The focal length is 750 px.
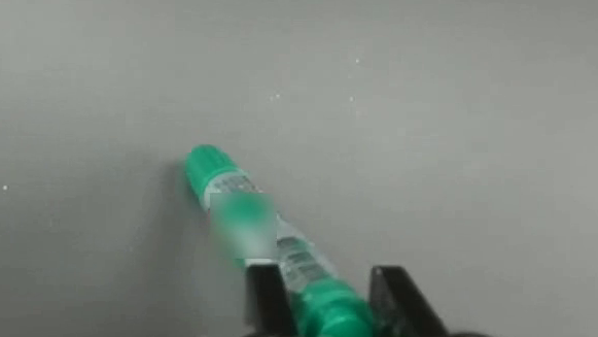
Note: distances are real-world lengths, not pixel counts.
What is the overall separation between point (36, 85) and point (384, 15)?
132 mm

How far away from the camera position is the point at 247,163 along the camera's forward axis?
284 millimetres

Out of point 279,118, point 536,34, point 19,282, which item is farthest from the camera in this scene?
point 536,34

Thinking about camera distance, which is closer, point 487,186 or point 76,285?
point 76,285

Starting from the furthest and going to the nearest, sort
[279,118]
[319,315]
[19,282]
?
[279,118], [19,282], [319,315]

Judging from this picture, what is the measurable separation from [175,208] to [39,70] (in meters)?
0.07

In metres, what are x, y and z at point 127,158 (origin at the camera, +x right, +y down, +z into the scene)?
(-0.064, -0.004, 0.275)

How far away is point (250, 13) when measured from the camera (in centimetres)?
28.7

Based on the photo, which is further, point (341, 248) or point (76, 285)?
point (341, 248)

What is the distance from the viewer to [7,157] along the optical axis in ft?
0.87

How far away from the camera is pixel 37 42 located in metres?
0.27

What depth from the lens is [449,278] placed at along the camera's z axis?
0.30 metres

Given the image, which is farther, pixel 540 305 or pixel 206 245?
pixel 540 305

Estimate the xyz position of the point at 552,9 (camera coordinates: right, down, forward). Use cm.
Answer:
(9.5, -6.0, 31.0)

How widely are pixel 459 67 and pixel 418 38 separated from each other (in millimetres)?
19

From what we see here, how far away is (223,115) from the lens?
283 millimetres

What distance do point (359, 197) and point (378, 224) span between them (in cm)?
1.2

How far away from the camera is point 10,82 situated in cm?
26.8

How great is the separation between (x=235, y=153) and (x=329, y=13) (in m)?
0.06

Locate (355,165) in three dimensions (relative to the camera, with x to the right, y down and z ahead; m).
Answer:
(0.021, -0.001, 0.292)

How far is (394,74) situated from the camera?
296 millimetres

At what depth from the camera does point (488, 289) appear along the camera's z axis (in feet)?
0.98

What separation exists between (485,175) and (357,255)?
5.8cm
